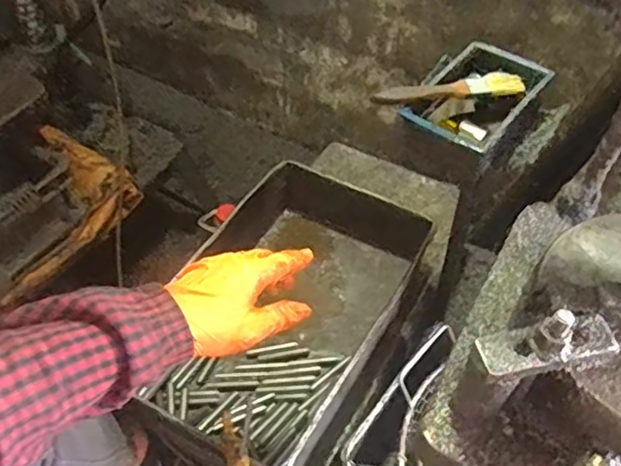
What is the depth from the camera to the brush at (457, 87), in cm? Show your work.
Opposite edges: (371, 96), (525, 85)
Real size across the line of sight: about 15.9 cm
Apparent size = sqrt((525 - 371)^2 + (96 - 85)^2) = 154 px
Focal length: about 610 px
Distance = focal length * real size / apparent size = 610 * 15.9 / 154 = 63.0 cm
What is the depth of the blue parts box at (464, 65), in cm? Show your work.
Opposite edges: (399, 114), (554, 73)
Real size across the line of sight: about 16.7 cm
Apparent size = sqrt((554 - 399)^2 + (114 - 73)^2) = 160 px
Distance = focal length * real size / apparent size = 610 * 16.7 / 160 = 63.7 cm
